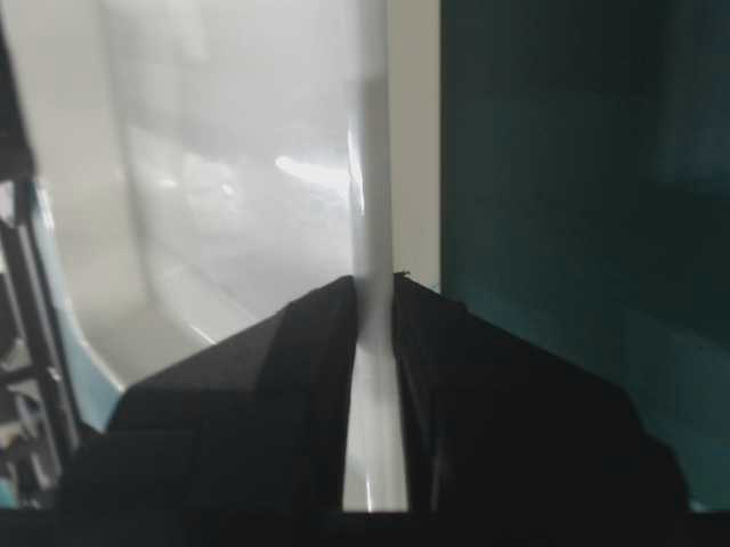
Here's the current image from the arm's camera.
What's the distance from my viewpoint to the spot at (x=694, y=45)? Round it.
Approximately 12 cm.
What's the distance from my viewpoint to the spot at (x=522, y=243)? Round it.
Approximately 17 cm.
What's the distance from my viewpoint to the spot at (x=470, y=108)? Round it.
Approximately 17 cm.
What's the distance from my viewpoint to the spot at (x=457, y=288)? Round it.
Approximately 19 cm.
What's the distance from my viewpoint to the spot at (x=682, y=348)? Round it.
Approximately 14 cm.
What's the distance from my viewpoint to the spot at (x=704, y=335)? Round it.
Approximately 14 cm.
